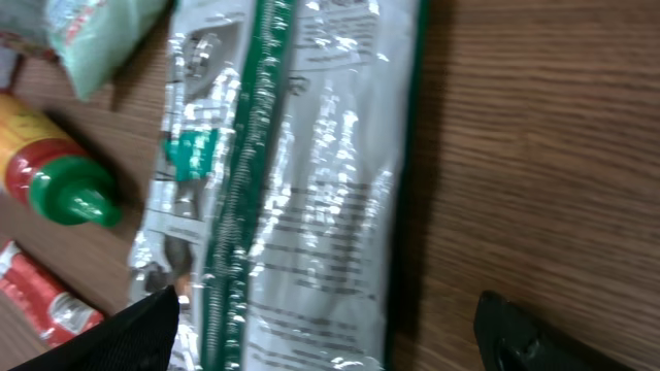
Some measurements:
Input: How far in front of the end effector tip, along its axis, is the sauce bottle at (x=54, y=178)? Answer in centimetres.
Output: about 8.9 cm
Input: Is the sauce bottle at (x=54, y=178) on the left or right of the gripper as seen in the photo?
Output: left
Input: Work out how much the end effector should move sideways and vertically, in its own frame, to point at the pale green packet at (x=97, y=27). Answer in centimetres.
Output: left: 13.3 cm / up: 7.5 cm
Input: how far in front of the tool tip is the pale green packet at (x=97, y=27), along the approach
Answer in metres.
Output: about 0.139 m
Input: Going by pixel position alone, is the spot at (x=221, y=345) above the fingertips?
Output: no
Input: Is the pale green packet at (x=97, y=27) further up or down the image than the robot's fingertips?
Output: up
